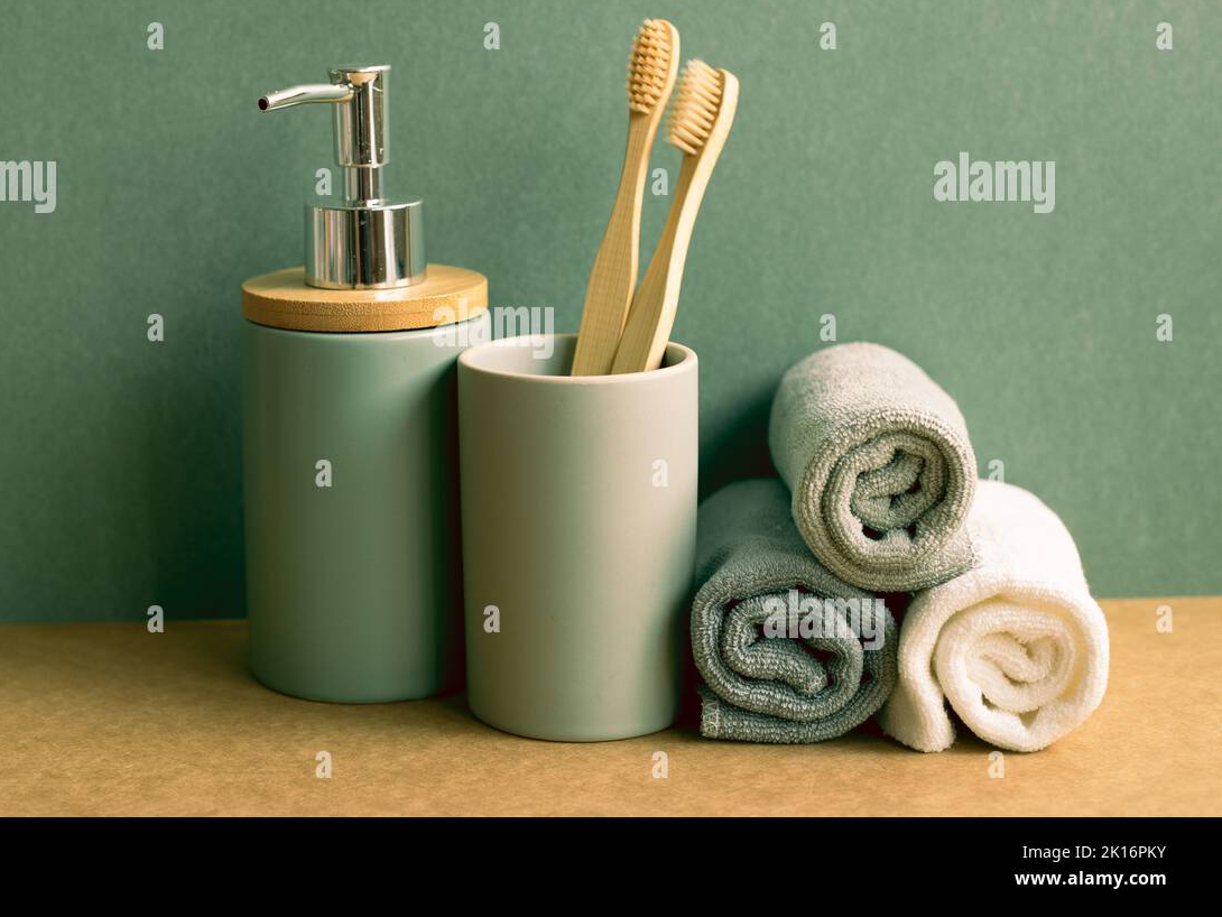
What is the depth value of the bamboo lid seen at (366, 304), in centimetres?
70.1 cm
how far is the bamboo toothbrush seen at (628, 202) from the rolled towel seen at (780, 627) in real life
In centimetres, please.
13.3 cm
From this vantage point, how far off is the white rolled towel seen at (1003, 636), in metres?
0.681 m
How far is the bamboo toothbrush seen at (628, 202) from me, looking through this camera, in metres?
0.711 m
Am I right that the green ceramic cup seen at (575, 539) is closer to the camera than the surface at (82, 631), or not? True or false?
True
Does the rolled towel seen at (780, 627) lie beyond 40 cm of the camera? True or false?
True
